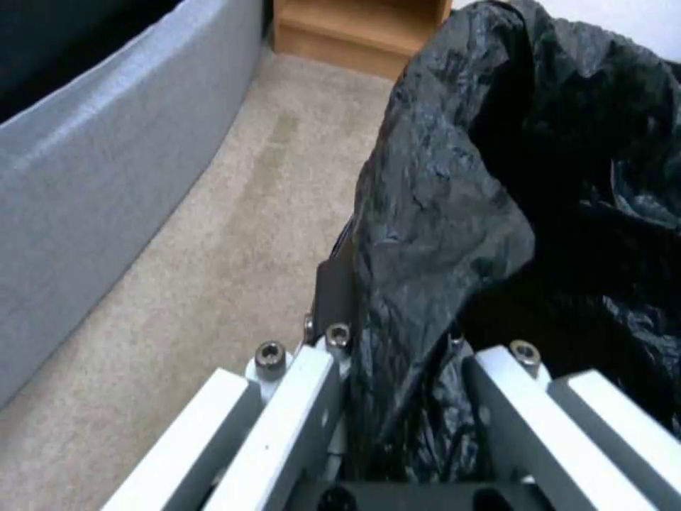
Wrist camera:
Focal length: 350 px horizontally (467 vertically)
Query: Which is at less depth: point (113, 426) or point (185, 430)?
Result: point (185, 430)
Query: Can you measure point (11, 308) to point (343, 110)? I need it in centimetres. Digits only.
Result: 60.1
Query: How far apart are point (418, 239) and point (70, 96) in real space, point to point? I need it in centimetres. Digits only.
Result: 43.1
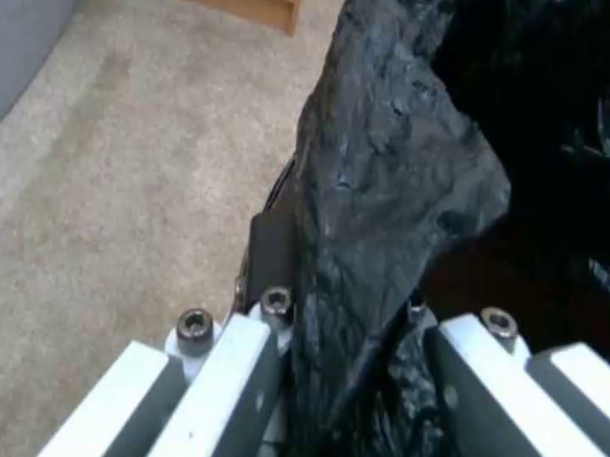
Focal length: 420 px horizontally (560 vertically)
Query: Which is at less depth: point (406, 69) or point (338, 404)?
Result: point (338, 404)
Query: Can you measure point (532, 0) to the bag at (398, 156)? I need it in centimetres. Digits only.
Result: 8.6
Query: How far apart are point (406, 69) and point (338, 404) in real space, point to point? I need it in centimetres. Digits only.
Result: 6.7
